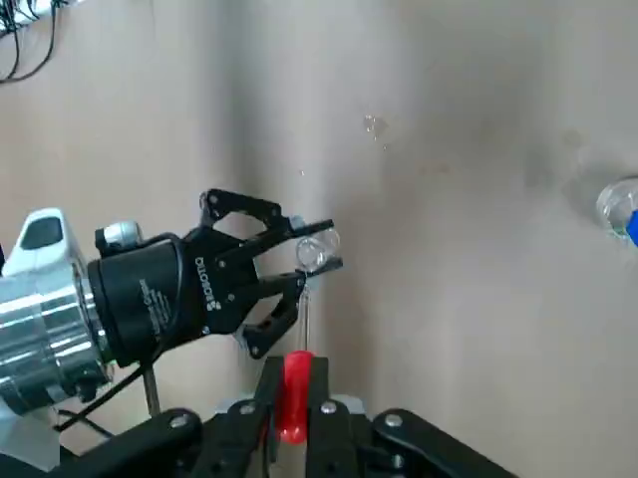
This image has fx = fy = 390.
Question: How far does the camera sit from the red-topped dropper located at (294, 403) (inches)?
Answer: 5.2in

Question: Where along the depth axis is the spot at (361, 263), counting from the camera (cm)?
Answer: 53.7cm

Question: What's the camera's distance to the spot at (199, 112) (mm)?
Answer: 628mm

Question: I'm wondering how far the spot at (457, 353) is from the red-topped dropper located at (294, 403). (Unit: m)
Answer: 0.416m

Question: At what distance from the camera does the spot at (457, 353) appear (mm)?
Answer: 495mm

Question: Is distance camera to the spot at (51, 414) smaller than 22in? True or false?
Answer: true

